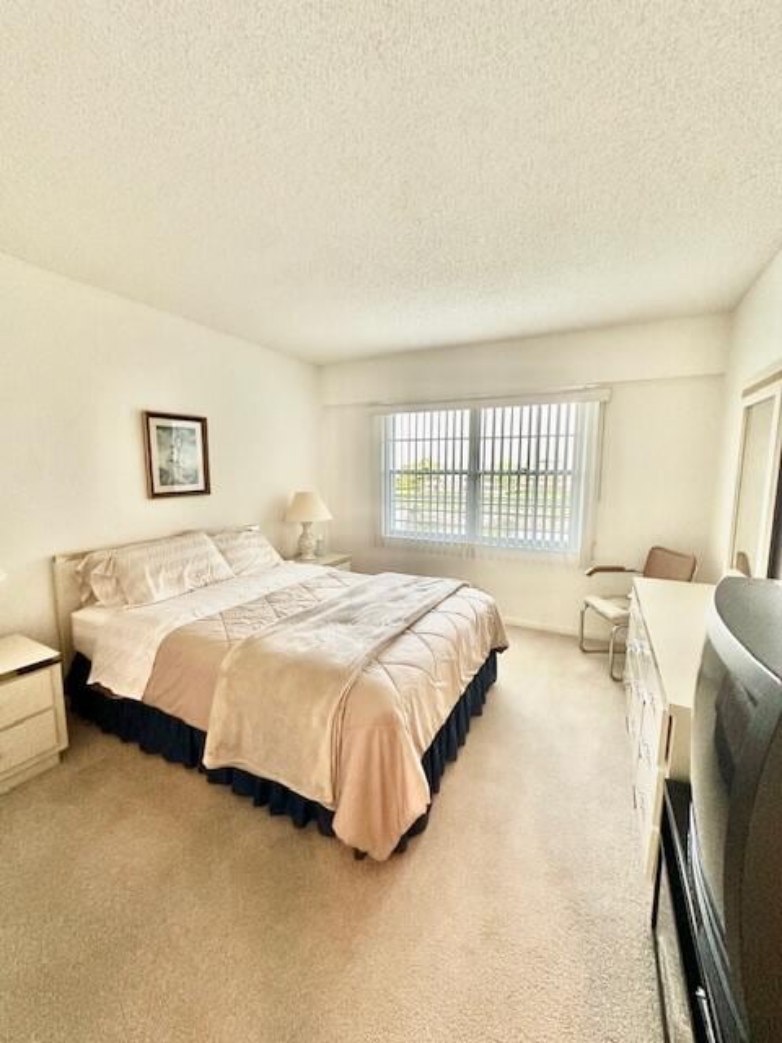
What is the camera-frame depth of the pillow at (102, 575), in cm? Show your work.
Opposite edges: (97, 551), (106, 607)
Physical span across the line of sight: about 33.2 cm
Apparent span = sqrt((106 - 97)^2 + (607 - 551)^2) = 57 px
Focal length: about 440 px
Distance = focal length * physical span / apparent span = 440 * 33.2 / 57 = 256.3 cm
